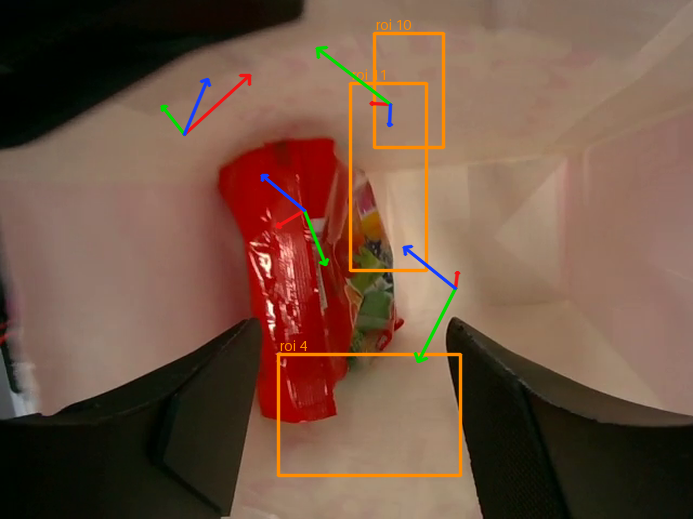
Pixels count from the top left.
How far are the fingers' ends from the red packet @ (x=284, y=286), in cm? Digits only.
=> 5.4
